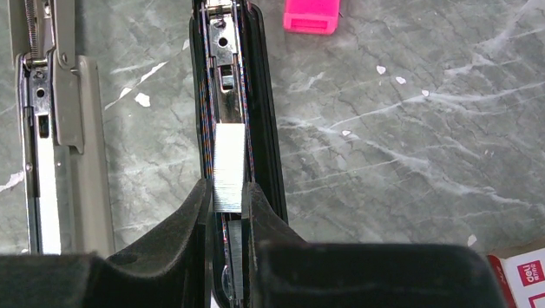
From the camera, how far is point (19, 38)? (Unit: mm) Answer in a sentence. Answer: In camera coordinates, point (19, 38) has a depth of 167mm.
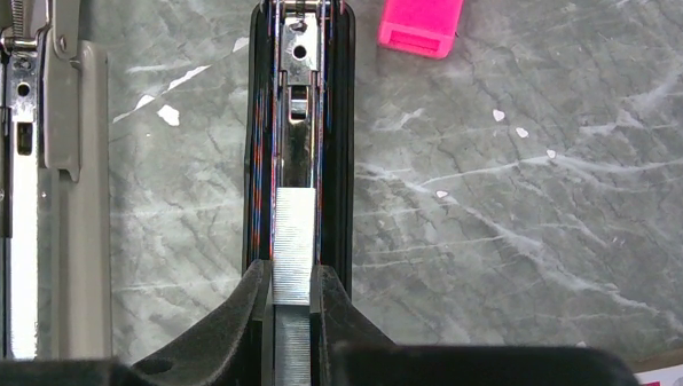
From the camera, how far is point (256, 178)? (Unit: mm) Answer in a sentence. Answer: In camera coordinates, point (256, 178) has a depth of 163mm.
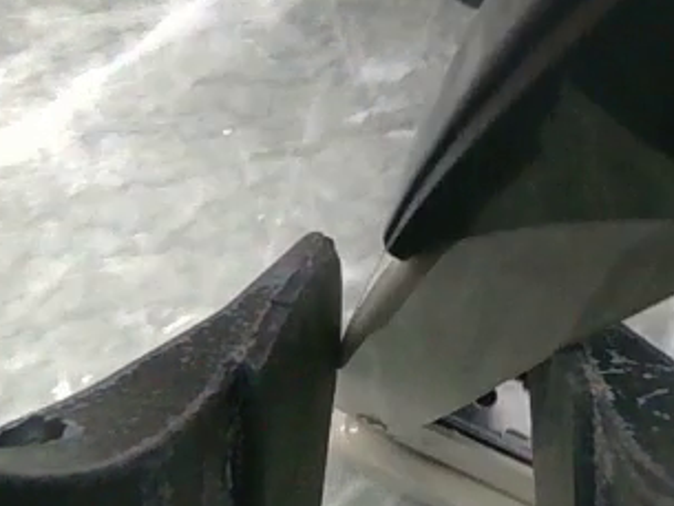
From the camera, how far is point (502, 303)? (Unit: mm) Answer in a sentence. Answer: In camera coordinates, point (502, 303) has a depth of 98mm.
